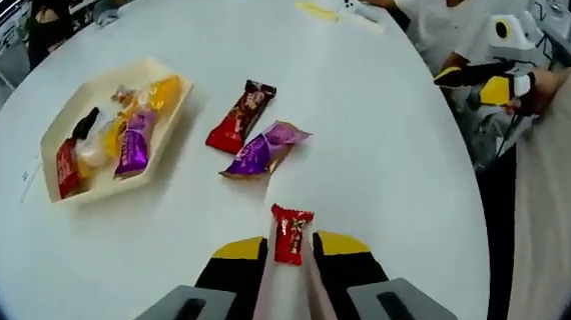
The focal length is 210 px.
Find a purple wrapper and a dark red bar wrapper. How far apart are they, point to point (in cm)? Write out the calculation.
Purple wrapper: pixel (262, 149), depth ≈ 17.3 cm
Dark red bar wrapper: pixel (241, 116), depth ≈ 20.4 cm
Gap across the image ≈ 3.9 cm
Depth gap = 20.4 − 17.3 = 3.1 cm
Distance = √(gap across the image² + depth gap²) = √(3.9² + 3.1²) = 5.0 cm
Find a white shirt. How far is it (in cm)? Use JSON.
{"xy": [443, 11], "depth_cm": 51.5}
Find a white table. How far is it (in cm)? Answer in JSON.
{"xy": [379, 121], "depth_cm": 24.2}
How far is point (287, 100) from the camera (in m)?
0.246
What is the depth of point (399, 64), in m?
0.365
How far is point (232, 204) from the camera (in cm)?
15.9
